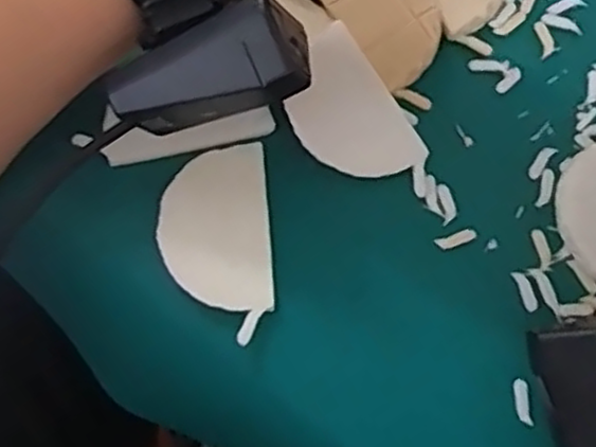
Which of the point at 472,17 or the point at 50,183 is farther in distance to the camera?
the point at 472,17

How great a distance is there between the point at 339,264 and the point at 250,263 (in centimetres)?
3.5

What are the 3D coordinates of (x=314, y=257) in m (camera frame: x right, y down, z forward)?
(0.007, 0.014, 0.297)

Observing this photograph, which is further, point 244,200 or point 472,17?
point 472,17

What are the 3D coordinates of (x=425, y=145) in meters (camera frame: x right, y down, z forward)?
(0.053, -0.032, 0.314)

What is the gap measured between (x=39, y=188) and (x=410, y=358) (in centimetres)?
16.0

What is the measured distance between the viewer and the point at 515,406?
0.929 feet

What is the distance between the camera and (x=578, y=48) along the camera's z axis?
0.334m

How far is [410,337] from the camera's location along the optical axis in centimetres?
29.0

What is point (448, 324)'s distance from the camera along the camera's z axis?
0.291m

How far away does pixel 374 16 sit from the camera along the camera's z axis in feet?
1.064

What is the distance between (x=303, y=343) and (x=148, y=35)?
0.128 m

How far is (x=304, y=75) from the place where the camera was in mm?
259

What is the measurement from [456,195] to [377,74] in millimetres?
61

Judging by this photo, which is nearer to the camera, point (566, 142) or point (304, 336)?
point (304, 336)

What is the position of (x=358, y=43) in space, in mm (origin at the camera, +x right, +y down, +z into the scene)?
(26, -76, 319)

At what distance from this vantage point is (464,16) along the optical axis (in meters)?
0.335

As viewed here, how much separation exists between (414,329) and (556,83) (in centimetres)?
12.9

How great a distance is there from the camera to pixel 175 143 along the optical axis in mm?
312

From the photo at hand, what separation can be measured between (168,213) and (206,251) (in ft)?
0.074

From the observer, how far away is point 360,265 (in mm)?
299
